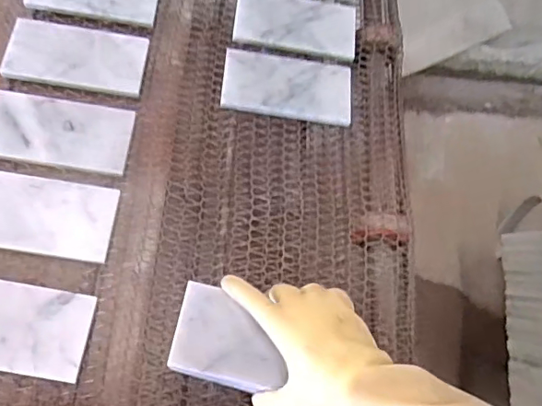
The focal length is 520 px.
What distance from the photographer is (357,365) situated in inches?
16.21

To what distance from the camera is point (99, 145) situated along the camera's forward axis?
1.783 feet

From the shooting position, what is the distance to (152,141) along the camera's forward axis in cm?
59.8

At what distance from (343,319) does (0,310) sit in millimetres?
309

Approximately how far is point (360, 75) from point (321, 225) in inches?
9.58

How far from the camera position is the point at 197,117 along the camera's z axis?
0.62 meters

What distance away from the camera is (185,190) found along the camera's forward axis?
56.3 centimetres

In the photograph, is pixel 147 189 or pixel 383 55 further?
pixel 383 55

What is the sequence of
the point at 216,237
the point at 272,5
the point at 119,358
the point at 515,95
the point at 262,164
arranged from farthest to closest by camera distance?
the point at 515,95 → the point at 272,5 → the point at 262,164 → the point at 216,237 → the point at 119,358

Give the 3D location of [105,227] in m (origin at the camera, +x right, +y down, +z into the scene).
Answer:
(-0.167, 0.025, 0.510)

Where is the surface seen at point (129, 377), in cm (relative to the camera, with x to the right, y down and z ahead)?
(-13.6, 16.7, 48.8)

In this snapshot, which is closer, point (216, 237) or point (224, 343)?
point (224, 343)

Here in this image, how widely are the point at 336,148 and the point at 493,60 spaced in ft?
5.32

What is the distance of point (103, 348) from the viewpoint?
49.3 centimetres

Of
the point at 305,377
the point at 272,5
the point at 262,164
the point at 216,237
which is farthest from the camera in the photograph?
the point at 272,5

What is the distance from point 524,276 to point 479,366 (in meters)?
0.38

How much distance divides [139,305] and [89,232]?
8.9 cm

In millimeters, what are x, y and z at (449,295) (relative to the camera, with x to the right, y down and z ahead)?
(473, 246, 1431)

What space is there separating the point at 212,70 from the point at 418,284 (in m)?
0.99

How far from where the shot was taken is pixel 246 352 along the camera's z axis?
466mm

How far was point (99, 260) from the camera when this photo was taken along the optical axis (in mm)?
499

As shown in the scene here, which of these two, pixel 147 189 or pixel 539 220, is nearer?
pixel 147 189

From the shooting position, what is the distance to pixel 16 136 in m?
0.53
